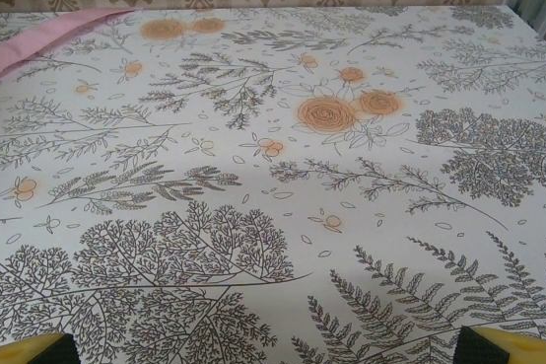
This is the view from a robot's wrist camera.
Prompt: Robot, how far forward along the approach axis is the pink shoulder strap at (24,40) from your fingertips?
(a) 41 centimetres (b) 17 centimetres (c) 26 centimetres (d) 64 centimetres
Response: (c)

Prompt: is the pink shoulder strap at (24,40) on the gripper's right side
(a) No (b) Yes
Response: (a)

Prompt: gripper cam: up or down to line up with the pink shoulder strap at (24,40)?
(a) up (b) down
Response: (a)

